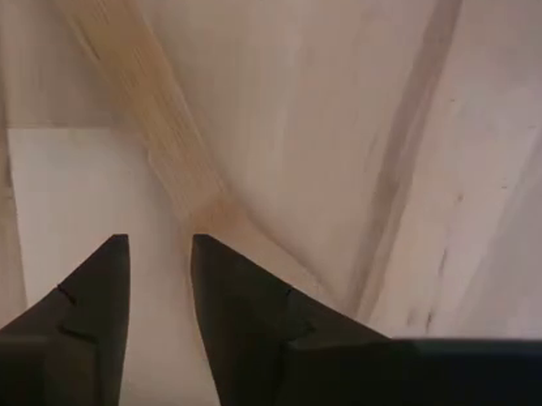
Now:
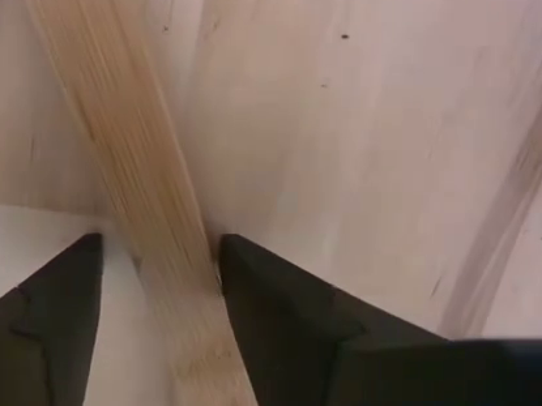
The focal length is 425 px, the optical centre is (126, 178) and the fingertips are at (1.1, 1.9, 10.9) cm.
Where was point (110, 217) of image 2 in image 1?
[118, 126]
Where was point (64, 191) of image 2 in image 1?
[74, 107]
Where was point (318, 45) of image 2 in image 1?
out of view
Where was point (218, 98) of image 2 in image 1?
[182, 18]
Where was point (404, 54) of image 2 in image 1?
out of view
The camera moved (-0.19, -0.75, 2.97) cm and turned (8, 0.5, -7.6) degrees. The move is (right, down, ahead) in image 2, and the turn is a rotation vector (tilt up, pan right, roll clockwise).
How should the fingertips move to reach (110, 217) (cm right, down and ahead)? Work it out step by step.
Match in image 1: (118, 126)
Lens distortion: small
Without the rotation = (118, 126) rotated by (-8, -0.5, 7.6) degrees = (117, 185)
Parallax in y = 185 − 217 = -32 px
Pixels from centre = 185 − 178 = 7 px
Depth = (focal length × move down − pixels from centre × move ahead) / parallax = (425 × (-0.75) − 7 × 2.97) / (-32) = (-318.75 − 20.79) / (-32) = -339.54 / (-32) = 10.6 cm
Right of the camera = (x − centre x) × depth / focal length = (110 − 126) × 10.6 / 425 = -0.4 cm
Down from the camera = (y − centre y) × depth / focal length = (217 − 178) × 10.6 / 425 = 1.0 cm
From the fingertips = (right, down, depth) − fingertips = (-0.4, 1.0, 10.6) − (1.1, 1.9, 10.9) = (-1.5, -0.9, -0.3) cm
Would closing now pinch that exact spot? yes
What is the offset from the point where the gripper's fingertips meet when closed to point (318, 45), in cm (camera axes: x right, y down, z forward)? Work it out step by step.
Match in image 1: out of view, so can't triangulate
Depth by eye ≈ 9.0 cm
Right of the camera = (x − centre x) × depth / focal length = (318 − 126) × 9.0 / 425 = 4.1 cm
Down from the camera = (y − centre y) × depth / focal length = (45 − 178) × 9.0 / 425 = -2.8 cm
From the fingertips = (right, down, depth) − fingertips = (4.1, -2.8, 9.0) − (1.1, 1.9, 10.9) = (3.0, -4.7, -1.9) cm
Would closing now pinch that exact spot? no
